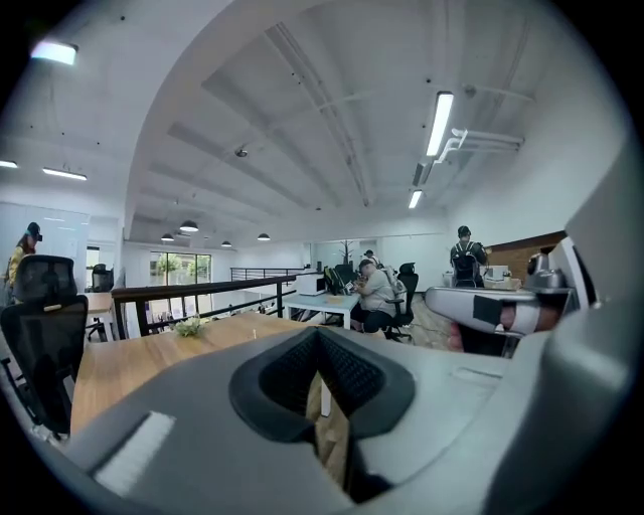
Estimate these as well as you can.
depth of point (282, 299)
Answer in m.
1.80 m
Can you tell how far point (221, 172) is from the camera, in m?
3.32 m
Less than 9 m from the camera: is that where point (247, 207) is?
yes
